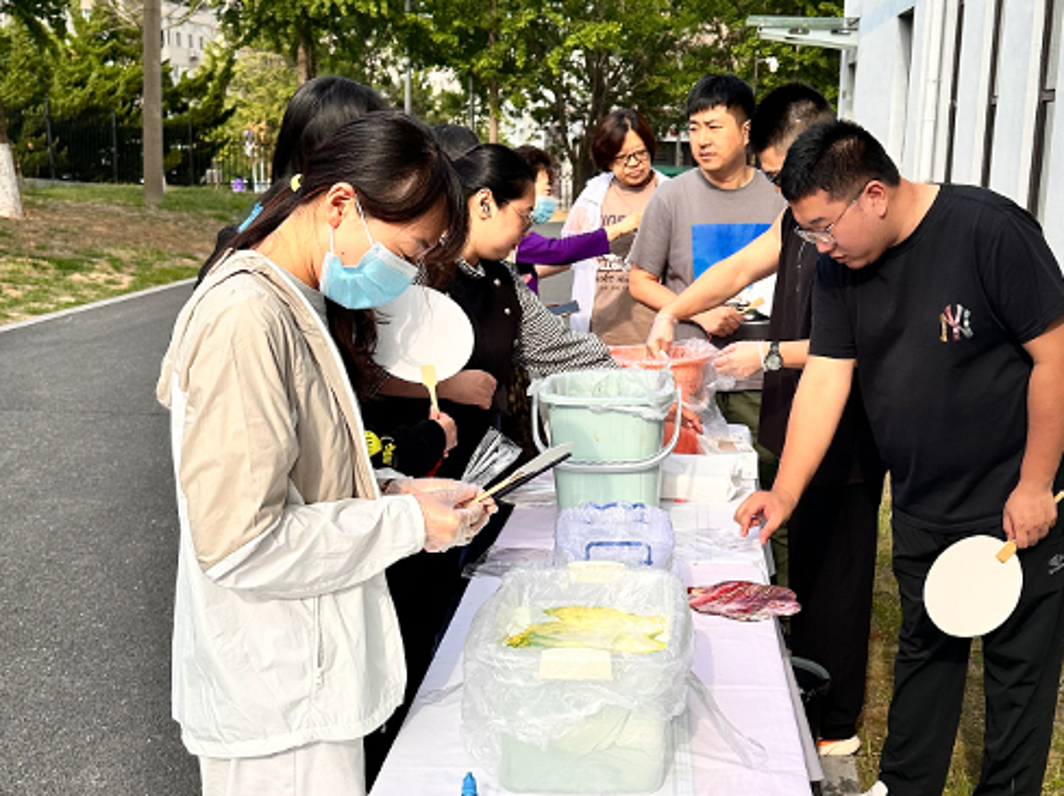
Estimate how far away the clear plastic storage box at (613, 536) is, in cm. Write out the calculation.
Endpoints: (554, 533), (675, 539)
True size ≈ 26.8 cm
Size in pixels = √((675 − 554)² + (539 − 533)²) = 121 px
Focal length ≈ 1290 px
Distance = focal length × true size ÷ size in pixels = 1290 × 26.8 ÷ 121 = 285.7 cm
